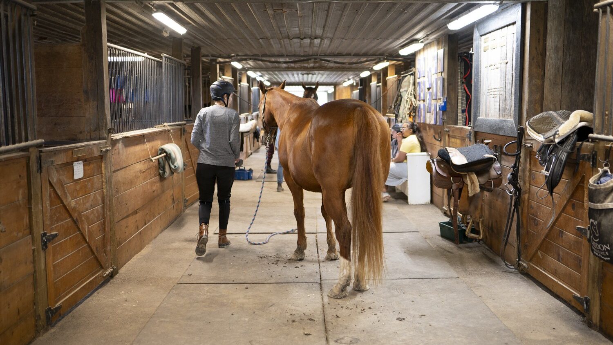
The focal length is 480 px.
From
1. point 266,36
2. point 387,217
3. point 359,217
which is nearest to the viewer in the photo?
point 359,217

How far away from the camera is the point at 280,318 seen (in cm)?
322

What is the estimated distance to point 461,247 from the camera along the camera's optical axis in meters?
4.92

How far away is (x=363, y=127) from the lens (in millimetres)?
3414

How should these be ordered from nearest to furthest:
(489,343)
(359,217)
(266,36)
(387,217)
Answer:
(489,343), (359,217), (387,217), (266,36)

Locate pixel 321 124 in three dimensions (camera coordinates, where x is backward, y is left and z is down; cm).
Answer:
(-362, -11, -36)

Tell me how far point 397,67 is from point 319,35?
4.02 meters

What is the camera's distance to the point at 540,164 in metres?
3.68

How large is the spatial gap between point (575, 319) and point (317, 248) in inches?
95.3

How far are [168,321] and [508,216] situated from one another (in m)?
2.93

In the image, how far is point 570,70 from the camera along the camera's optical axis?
3896 millimetres

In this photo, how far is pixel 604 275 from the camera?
2939 mm

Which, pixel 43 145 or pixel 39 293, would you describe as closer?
pixel 39 293

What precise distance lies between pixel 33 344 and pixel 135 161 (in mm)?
2259

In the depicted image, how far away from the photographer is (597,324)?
9.82 ft

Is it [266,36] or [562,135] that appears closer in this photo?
[562,135]

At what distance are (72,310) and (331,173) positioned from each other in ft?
6.79

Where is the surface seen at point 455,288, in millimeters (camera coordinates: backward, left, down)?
(-3752, -1155, 904)

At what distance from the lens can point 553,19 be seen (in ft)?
12.6

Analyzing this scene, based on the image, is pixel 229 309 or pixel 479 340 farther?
pixel 229 309

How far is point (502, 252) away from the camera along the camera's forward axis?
14.2ft

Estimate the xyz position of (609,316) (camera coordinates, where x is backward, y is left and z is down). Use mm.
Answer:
(-2877, -1805, 861)

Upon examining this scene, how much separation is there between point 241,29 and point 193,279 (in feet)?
13.6
